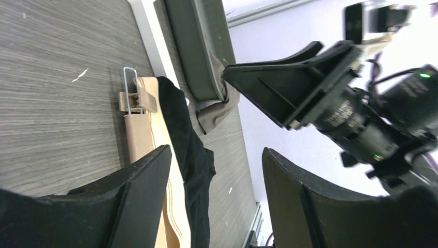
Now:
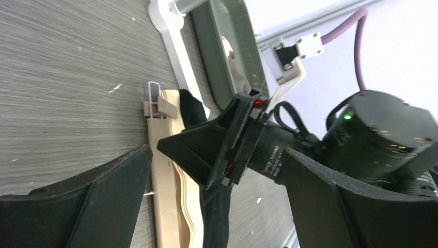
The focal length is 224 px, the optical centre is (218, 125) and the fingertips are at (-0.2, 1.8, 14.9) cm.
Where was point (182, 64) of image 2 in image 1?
[157, 44]
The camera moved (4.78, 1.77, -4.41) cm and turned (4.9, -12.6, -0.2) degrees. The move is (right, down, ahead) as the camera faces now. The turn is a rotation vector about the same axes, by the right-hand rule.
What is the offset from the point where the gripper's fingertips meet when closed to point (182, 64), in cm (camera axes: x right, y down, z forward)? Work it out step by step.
Match in image 1: (157, 44)
Lens distortion: small
With the camera's turn undone = (157, 44) rotated by (-4.9, 12.6, 0.2) degrees = (209, 67)
Shift in x = 209 - 182 = 27 px
Pixels from centre = 209 - 218 = -9 px
Depth = (focal length * move right - pixels from centre * move ahead) / shift = (224 * 4.78 - (-9) * (-4.41)) / 27 = (1070.72 - 39.69) / 27 = 1031.03 / 27 = 38.2 cm
Right of the camera ≈ -6.3 cm
Down from the camera ≈ -10.4 cm
Offset = (right, down, depth) - fingertips = (-6.3, -10.4, 38.2) - (-0.2, 1.8, 14.9) = (-6.1, -12.2, 23.3) cm
Would the fingertips close on that exact spot? no
